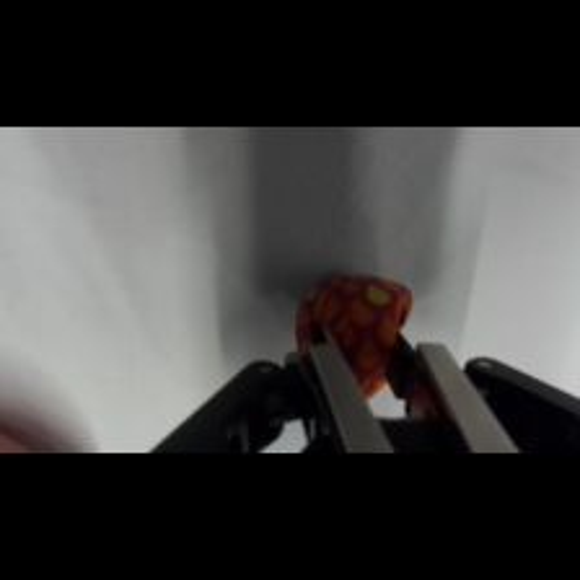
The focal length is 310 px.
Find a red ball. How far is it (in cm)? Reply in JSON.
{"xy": [356, 327], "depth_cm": 12.6}
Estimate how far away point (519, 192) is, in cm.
15.9
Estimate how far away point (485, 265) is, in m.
0.169
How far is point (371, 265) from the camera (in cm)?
16.5
